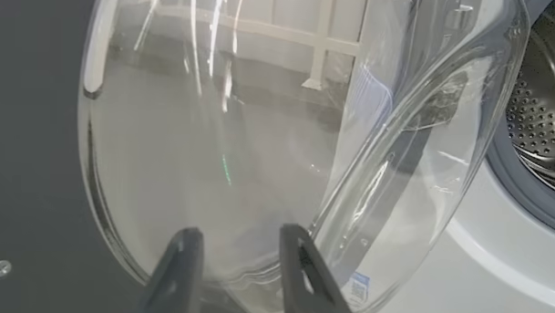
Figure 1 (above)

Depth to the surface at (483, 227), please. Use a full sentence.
The distance from the camera to the surface at (483, 227) is 0.506 m.
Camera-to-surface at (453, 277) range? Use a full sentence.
From the lens, the surface at (453, 277) is about 0.528 m away.
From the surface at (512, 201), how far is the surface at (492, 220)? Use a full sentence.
The Euclidean distance from the surface at (512, 201) to the surface at (492, 220) measures 0.031 m.
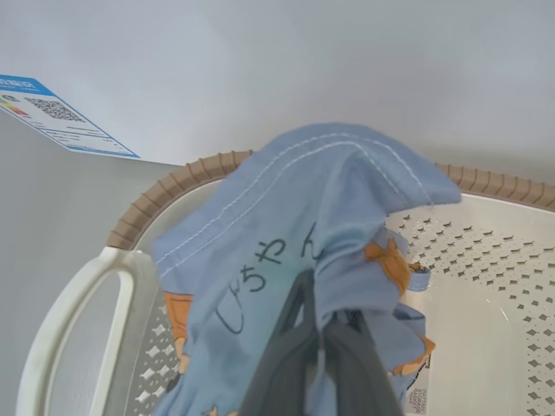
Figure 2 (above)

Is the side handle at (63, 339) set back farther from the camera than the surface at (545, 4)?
Yes.
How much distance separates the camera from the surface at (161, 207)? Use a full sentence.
From where the picture was taken, the surface at (161, 207) is about 0.171 m away.
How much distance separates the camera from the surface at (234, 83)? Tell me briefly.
The surface at (234, 83) is at a depth of 0.160 m.
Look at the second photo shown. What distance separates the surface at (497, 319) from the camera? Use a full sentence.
Looking through the camera, the surface at (497, 319) is about 0.244 m away.
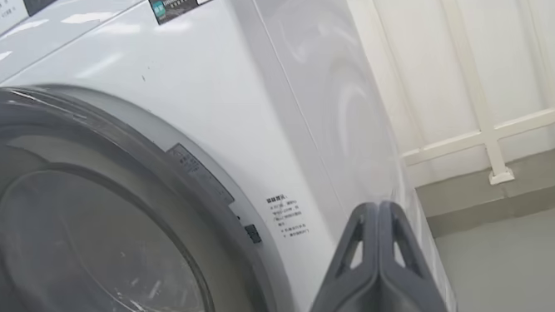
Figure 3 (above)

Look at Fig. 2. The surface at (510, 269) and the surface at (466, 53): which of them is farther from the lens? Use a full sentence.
Of the surface at (510, 269) and the surface at (466, 53), the more remote from the camera is the surface at (510, 269).
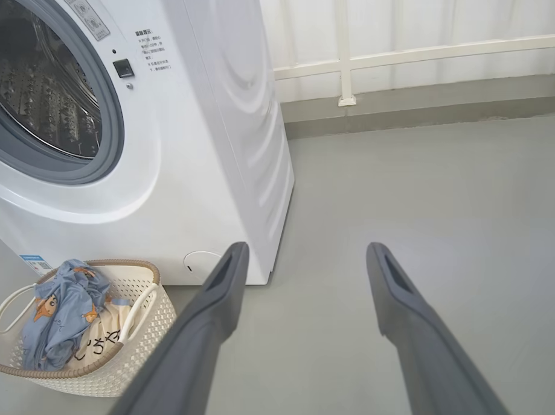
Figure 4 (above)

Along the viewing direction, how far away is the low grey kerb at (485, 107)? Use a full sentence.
The scene depth at the low grey kerb at (485, 107) is 0.958 m.
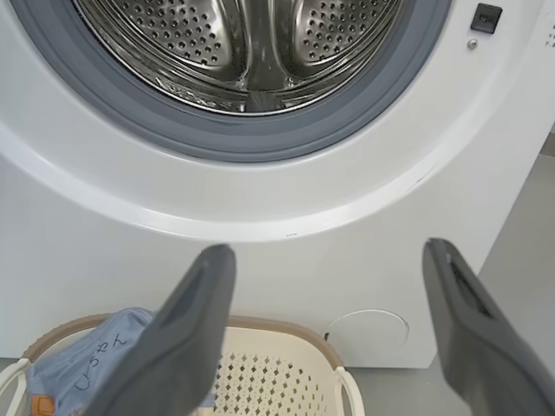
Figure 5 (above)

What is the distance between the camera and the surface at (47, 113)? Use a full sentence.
The camera's distance to the surface at (47, 113) comes out to 0.401 m.
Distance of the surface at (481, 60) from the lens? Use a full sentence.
Looking through the camera, the surface at (481, 60) is about 0.377 m away.
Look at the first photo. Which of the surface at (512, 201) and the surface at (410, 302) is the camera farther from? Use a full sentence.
Between the surface at (512, 201) and the surface at (410, 302), the greater distance from the camera belongs to the surface at (410, 302).
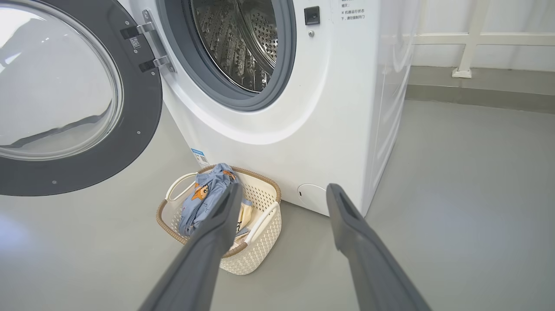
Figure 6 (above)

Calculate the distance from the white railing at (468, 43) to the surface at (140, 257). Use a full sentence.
The Euclidean distance from the white railing at (468, 43) to the surface at (140, 257) measures 1.320 m.
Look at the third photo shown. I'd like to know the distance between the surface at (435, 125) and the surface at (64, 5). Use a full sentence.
distance from the surface at (435, 125) to the surface at (64, 5) is roughly 0.975 m
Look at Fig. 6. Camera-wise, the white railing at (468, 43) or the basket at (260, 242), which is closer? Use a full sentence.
Between the white railing at (468, 43) and the basket at (260, 242), the one closer to the camera is the basket.
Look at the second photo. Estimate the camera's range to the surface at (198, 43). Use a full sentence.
The estimated depth of the surface at (198, 43) from the camera is 0.138 m.
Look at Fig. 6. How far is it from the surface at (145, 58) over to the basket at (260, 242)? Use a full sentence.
distance from the surface at (145, 58) to the basket at (260, 242) is roughly 0.478 m
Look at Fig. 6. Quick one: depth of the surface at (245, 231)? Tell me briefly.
The scene depth at the surface at (245, 231) is 0.549 m.
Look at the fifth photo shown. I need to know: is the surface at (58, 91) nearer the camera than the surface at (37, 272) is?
Yes.
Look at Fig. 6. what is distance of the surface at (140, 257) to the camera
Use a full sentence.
Judging by eye, the surface at (140, 257) is 0.567 m from the camera.
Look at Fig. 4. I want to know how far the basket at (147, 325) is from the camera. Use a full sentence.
The z-distance from the camera to the basket at (147, 325) is 0.502 m.
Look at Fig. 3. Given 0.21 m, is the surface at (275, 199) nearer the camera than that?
No.
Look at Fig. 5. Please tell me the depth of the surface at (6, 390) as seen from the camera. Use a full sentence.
The estimated depth of the surface at (6, 390) from the camera is 0.417 m.
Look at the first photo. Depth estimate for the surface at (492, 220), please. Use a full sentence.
From the lens, the surface at (492, 220) is about 0.500 m away.
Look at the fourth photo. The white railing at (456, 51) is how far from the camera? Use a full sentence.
Looking through the camera, the white railing at (456, 51) is about 0.969 m away.
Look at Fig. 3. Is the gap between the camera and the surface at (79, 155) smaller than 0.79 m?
Yes.
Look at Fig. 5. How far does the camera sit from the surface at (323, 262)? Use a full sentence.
The z-distance from the camera to the surface at (323, 262) is 0.489 m.
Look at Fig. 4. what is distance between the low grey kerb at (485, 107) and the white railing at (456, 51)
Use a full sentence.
The low grey kerb at (485, 107) and the white railing at (456, 51) sit about 0.221 m from each other.
